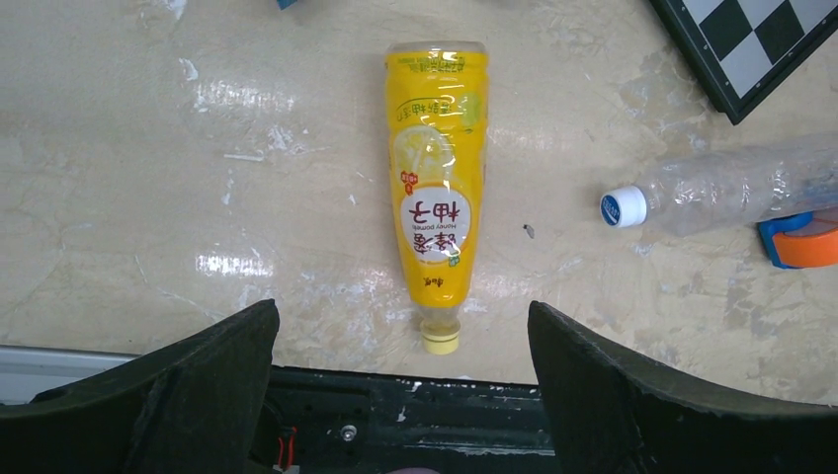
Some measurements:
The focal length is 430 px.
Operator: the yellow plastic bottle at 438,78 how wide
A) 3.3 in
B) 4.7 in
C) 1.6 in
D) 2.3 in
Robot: D)
